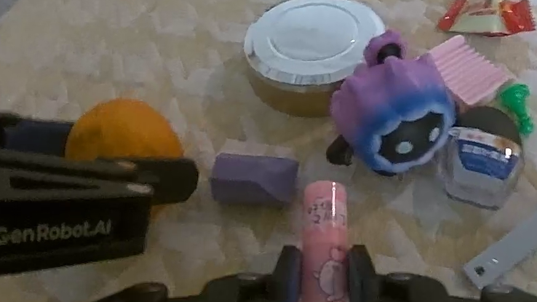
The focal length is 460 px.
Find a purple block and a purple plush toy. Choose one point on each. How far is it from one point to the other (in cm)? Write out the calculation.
Purple block: pixel (253, 179), depth ≈ 19.6 cm
Purple plush toy: pixel (392, 117), depth ≈ 17.7 cm
Gap across the image ≈ 6.2 cm
Depth gap = 19.6 - 17.7 = 1.9 cm
Straight-line distance = sqrt(gap across the image^2 + depth gap^2) = sqrt(6.2^2 + 1.9^2) = 6.5 cm
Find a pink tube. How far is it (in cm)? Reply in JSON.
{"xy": [325, 259], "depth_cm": 13.1}
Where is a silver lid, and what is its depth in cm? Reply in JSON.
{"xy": [309, 53], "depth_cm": 22.5}
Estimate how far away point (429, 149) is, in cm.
19.1
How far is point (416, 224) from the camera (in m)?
0.195
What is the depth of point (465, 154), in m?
0.194
